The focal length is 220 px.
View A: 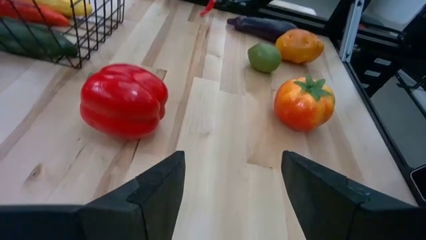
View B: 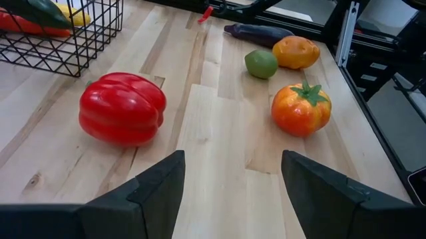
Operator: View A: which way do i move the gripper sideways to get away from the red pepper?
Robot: Right.
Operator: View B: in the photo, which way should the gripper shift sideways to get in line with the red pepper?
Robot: Left.
